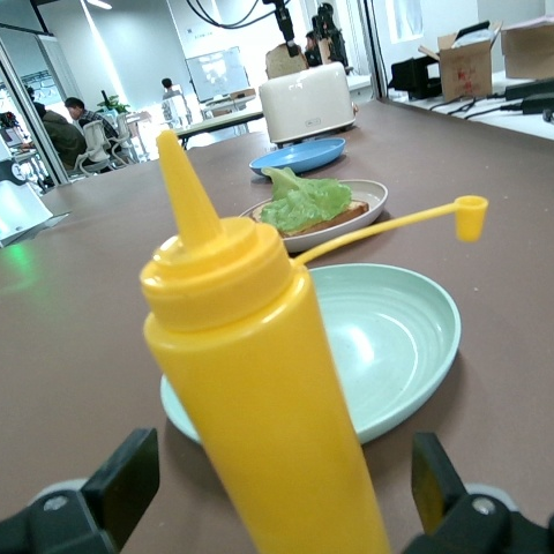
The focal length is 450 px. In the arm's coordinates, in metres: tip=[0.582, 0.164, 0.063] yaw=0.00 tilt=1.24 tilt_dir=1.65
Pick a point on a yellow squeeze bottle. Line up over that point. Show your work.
Yellow squeeze bottle: at (236, 334)
Spot straight below the gripper: (329, 546)
Offset right in the picture ≈ 0.008 m (measured in the arm's xy plane; from this camera angle, the point appears left of the landing spot)
Offset up in the picture ≈ -0.035 m (measured in the arm's xy plane; from this camera angle, the point appears above the landing spot)
Picture right, in the arm's axes = (cos(yaw), sin(yaw)) = (cos(0.00), sin(0.00)) = (1.000, 0.000)
Picture up, in the arm's axes = (-sin(yaw), cos(yaw)) = (0.000, 1.000)
Move = offset right × picture right + offset up × picture up = 0.008 × (1.000, 0.000) + (-0.035) × (0.000, 1.000) = (0.008, -0.035) m
Target = tip + move = (0.582, 0.164) + (0.008, -0.035) = (0.590, 0.129) m
Distance to move = √(0.008² + (-0.035)²) = 0.036 m
Lined up before the move (within 0.02 m)? 0.036 ≥ 0.02, so no
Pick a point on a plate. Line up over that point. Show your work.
Plate: at (391, 322)
Spot straight below the gripper: (329, 546)
Offset right in the picture ≈ 0.052 m
Offset up in the picture ≈ 0.150 m
Picture right, in the arm's axes = (cos(yaw), sin(yaw)) = (cos(0.00), sin(0.00)) = (1.000, 0.000)
Picture up, in the arm's axes = (-sin(yaw), cos(yaw)) = (0.000, 1.000)
Move = offset right × picture right + offset up × picture up = 0.052 × (1.000, 0.000) + 0.150 × (0.000, 1.000) = (0.052, 0.150) m
Target = tip + move = (0.582, 0.164) + (0.052, 0.150) = (0.634, 0.314) m
Distance to move = √(0.052² + 0.150²) = 0.159 m
Lined up before the move (within 0.02 m)? 0.159 ≥ 0.02, so no
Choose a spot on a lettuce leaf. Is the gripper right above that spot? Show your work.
Lettuce leaf: at (305, 202)
Spot straight below the gripper: (329, 546)
Offset right in the picture ≈ -0.007 m
Offset up in the picture ≈ 0.387 m
Picture right, in the arm's axes = (cos(yaw), sin(yaw)) = (cos(0.00), sin(0.00)) = (1.000, 0.000)
Picture up, in the arm's axes = (-sin(yaw), cos(yaw)) = (0.000, 1.000)
Move = offset right × picture right + offset up × picture up = -0.007 × (1.000, 0.000) + 0.387 × (0.000, 1.000) = (-0.007, 0.387) m
Target = tip + move = (0.582, 0.164) + (-0.007, 0.387) = (0.575, 0.551) m
Distance to move = √((-0.007)² + 0.387²) = 0.387 m
Lined up (within 0.02 m)? 0.387 ≥ 0.02, so no
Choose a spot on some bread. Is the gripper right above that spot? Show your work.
Bread: at (358, 207)
Spot straight below the gripper: (329, 546)
Offset right in the picture ≈ 0.052 m
Offset up in the picture ≈ 0.388 m
Picture right, in the arm's axes = (cos(yaw), sin(yaw)) = (cos(0.00), sin(0.00)) = (1.000, 0.000)
Picture up, in the arm's axes = (-sin(yaw), cos(yaw)) = (0.000, 1.000)
Move = offset right × picture right + offset up × picture up = 0.052 × (1.000, 0.000) + 0.388 × (0.000, 1.000) = (0.052, 0.388) m
Target = tip + move = (0.582, 0.164) + (0.052, 0.388) = (0.634, 0.552) m
Distance to move = √(0.052² + 0.388²) = 0.391 m
Lined up (within 0.02 m)? 0.391 ≥ 0.02, so no
